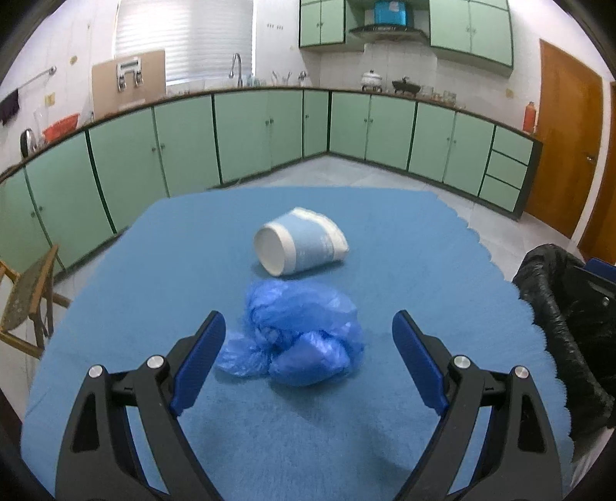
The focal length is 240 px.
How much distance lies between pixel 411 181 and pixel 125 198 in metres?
2.279

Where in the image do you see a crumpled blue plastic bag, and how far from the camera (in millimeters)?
[298,333], 148 millimeters

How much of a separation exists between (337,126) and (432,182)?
116.0 centimetres

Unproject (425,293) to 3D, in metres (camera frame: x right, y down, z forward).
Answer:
(0.117, 0.041, 0.217)

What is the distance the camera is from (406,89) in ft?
5.855

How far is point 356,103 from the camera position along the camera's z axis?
2008 mm

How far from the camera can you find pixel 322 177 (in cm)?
193.3

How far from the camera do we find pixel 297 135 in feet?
6.712

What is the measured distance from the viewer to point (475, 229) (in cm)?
134.6

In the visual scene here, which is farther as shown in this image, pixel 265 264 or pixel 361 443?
pixel 265 264

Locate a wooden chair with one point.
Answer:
(31,297)

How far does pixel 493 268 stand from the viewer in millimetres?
242

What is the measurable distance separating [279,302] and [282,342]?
0.091 ft

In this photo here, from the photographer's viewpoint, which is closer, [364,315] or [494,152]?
[364,315]

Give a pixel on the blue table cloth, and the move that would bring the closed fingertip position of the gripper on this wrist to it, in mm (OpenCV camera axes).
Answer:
(424, 251), offset (143, -36, 142)

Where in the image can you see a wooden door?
(566,135)

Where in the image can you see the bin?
(558,308)

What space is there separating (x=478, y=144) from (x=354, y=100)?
4.172ft

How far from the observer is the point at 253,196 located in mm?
391

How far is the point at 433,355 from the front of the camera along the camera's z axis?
0.240 ft

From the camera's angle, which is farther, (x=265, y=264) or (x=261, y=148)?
(x=261, y=148)

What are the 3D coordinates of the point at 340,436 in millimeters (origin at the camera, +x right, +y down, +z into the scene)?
(20, 118, 117)
